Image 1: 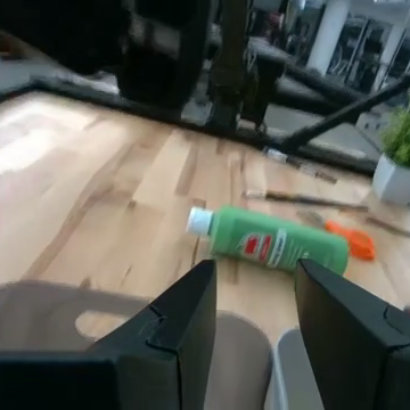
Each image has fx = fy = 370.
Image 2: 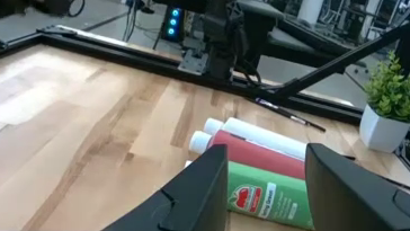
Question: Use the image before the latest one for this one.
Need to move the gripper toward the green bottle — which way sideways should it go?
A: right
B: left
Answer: A: right

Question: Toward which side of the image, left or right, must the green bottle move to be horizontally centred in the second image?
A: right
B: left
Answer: B: left

